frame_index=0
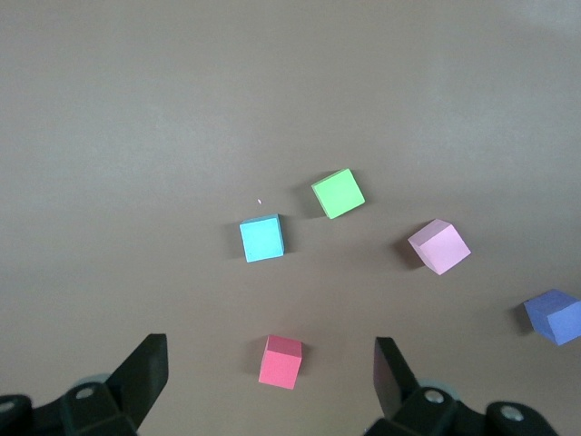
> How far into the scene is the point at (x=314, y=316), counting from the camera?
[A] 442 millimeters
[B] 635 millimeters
[B] 635 millimeters
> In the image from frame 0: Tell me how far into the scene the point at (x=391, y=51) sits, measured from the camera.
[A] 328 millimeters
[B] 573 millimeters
[B] 573 millimeters
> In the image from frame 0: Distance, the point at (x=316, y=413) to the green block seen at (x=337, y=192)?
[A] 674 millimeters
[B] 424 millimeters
[B] 424 millimeters
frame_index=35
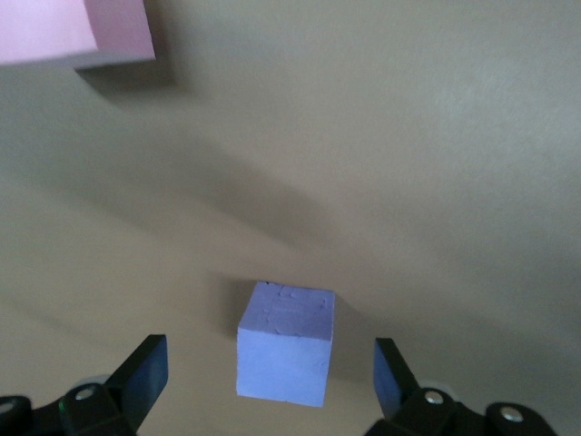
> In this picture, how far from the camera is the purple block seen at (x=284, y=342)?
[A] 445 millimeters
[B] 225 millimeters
[B] 225 millimeters
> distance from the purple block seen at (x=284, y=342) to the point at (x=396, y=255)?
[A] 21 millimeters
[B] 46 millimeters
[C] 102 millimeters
[C] 102 millimeters
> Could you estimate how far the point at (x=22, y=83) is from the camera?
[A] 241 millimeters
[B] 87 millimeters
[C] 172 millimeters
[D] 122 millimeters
[A] 241 millimeters
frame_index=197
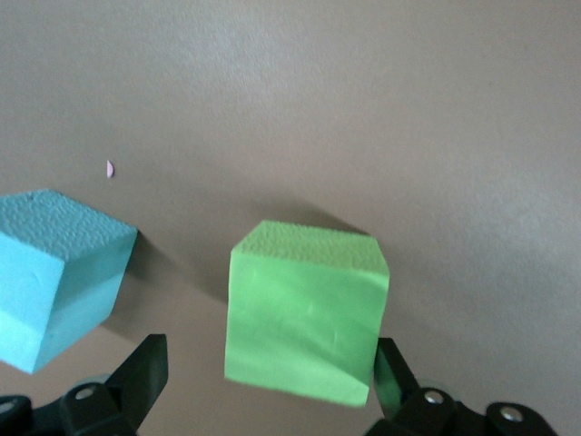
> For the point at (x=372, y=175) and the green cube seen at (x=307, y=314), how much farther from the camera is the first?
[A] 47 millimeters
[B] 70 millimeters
[A] 47 millimeters
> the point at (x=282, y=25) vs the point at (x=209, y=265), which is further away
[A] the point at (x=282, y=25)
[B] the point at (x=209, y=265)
[B] the point at (x=209, y=265)
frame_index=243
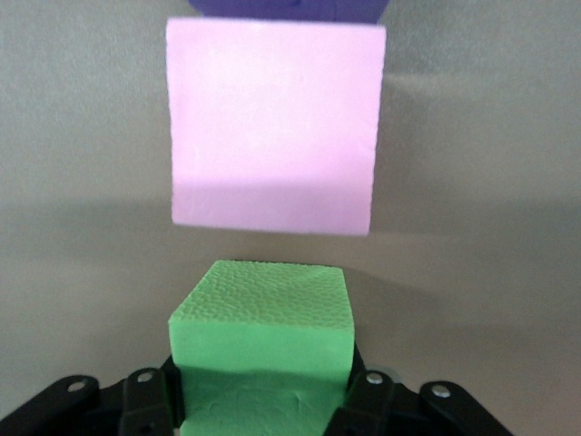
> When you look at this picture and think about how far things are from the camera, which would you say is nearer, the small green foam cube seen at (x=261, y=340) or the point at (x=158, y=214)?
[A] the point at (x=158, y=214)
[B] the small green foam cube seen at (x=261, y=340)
[B] the small green foam cube seen at (x=261, y=340)
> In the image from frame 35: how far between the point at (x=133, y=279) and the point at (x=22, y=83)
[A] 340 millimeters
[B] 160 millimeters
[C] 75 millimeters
[B] 160 millimeters
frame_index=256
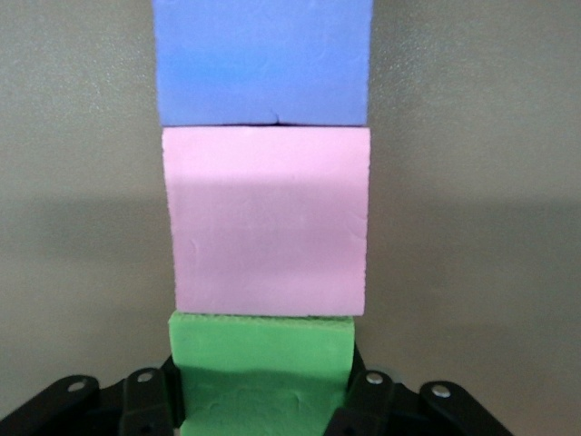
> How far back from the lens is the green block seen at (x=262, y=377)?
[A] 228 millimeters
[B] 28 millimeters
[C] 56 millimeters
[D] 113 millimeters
[D] 113 millimeters
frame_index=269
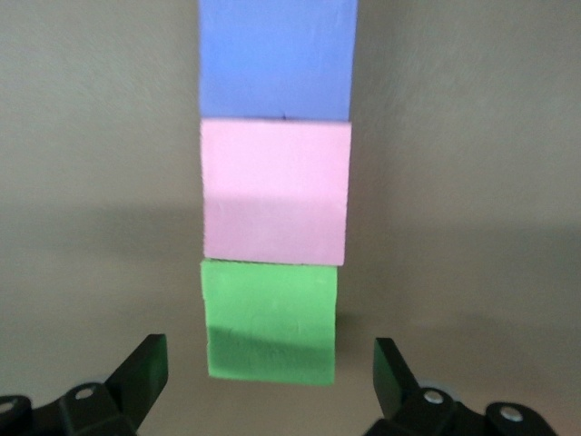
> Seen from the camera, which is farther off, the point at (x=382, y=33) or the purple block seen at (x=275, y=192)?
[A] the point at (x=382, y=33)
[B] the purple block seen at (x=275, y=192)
[A] the point at (x=382, y=33)
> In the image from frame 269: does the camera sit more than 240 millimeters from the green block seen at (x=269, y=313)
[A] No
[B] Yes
[A] No
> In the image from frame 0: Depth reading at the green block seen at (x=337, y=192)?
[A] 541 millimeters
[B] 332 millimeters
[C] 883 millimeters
[A] 541 millimeters
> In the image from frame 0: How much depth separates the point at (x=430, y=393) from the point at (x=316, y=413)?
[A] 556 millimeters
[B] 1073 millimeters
[A] 556 millimeters
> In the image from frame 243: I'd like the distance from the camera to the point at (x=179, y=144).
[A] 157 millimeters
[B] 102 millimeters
[B] 102 millimeters
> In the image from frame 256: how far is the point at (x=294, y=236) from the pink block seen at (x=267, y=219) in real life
9 millimeters
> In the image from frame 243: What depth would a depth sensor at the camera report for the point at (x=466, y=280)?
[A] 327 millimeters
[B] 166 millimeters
[B] 166 millimeters
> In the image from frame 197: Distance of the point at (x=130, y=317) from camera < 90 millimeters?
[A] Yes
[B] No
[B] No
